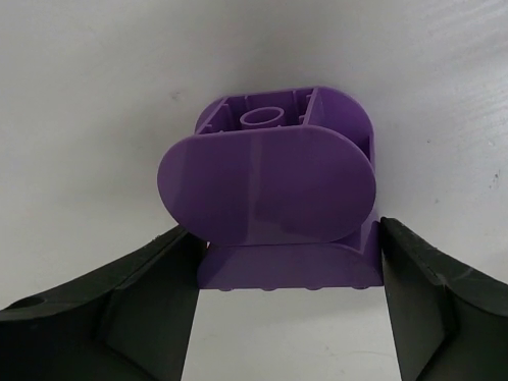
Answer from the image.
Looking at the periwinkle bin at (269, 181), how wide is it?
5.6 cm.
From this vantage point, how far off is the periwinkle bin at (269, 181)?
10.0 cm.
